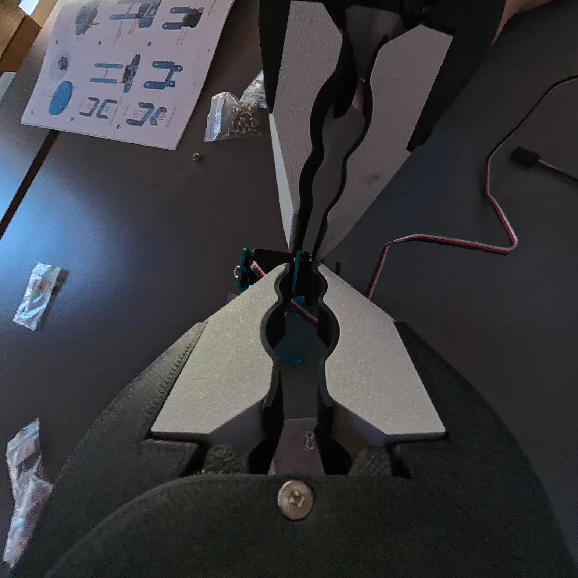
[INFO] pixel (71, 353) distance to camera: 27.1 cm
[INFO] real distance pixel (366, 174) to pixel (27, 248): 37.5 cm
[INFO] dist pixel (135, 29) to pixel (125, 229): 24.4 cm
